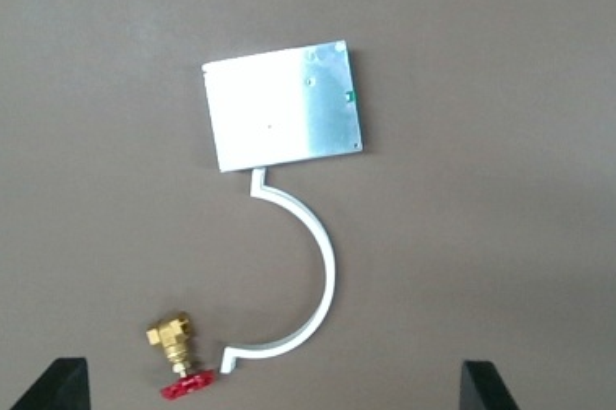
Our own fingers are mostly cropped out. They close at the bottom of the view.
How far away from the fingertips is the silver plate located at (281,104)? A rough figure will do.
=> ~16 inches
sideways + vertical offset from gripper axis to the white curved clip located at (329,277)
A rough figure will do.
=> right by 1 inch, down by 3 inches
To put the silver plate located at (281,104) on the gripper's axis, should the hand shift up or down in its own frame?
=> up
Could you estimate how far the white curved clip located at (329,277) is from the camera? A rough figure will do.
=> ~23 inches
